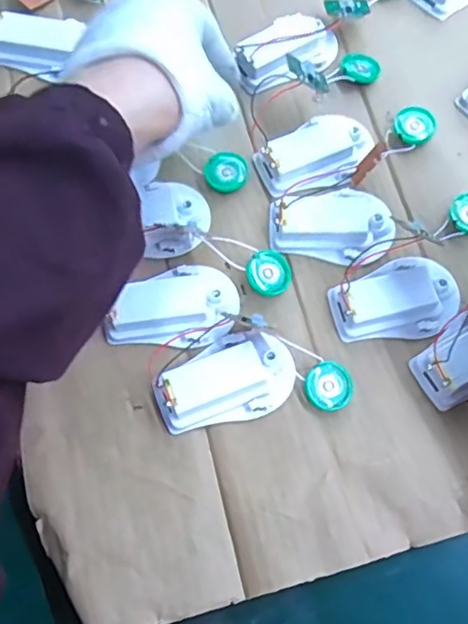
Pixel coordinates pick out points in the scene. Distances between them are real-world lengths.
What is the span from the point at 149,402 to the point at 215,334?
57 millimetres

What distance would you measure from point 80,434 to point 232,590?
119mm

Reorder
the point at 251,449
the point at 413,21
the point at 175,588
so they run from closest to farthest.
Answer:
the point at 175,588 → the point at 251,449 → the point at 413,21

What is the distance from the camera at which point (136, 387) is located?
34.8 cm

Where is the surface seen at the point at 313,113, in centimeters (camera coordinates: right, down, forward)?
(5.7, -13.9, 41.9)

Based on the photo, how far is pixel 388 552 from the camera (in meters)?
0.305

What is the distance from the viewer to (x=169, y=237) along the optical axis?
1.252 ft

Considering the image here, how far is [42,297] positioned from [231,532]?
16.5 centimetres

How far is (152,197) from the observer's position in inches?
15.07

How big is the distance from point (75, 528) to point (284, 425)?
0.123 m

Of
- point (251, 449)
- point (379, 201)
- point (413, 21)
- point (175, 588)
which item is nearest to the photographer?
point (175, 588)

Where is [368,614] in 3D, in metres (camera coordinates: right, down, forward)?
(0.072, 0.164, 0.302)

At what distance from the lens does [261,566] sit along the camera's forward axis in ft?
0.983

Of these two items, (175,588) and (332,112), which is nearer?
(175,588)

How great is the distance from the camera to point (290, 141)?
1.309ft

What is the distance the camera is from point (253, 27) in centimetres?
45.7

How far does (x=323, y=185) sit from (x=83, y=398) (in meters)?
0.200

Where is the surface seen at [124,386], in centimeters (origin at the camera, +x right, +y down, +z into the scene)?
(-6.3, 4.4, 34.8)

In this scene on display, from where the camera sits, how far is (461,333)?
34.5 cm

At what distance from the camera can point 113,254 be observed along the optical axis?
24.9cm

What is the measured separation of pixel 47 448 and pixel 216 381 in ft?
0.323

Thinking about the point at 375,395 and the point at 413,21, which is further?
the point at 413,21
